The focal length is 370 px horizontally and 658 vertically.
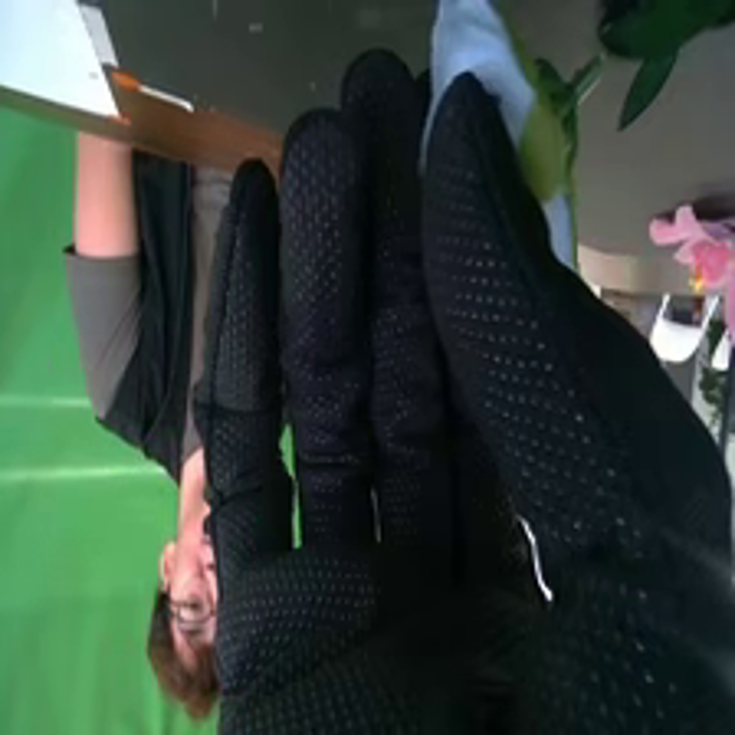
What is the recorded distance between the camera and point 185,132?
236 mm

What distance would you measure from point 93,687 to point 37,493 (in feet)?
1.247

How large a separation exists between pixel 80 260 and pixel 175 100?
21.33 inches

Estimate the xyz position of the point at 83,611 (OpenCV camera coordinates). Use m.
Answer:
(-0.857, 0.414, 1.095)

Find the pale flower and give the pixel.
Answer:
(474, 54)

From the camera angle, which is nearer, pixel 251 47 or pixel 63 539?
pixel 251 47

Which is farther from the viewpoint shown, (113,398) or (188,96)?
(113,398)

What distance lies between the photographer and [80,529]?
107.2 centimetres

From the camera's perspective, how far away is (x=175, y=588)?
0.707 m

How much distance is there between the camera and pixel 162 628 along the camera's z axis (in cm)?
69.8

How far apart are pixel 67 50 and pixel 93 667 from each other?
1332mm

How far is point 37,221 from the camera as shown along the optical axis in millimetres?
972

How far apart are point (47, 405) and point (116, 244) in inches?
25.42

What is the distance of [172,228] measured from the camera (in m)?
0.641

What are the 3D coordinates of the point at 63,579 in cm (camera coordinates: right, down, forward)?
(-89.0, 34.9, 106.5)

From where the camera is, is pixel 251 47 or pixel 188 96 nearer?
pixel 251 47

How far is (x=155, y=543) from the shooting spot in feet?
3.813

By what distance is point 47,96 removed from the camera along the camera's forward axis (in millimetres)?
217
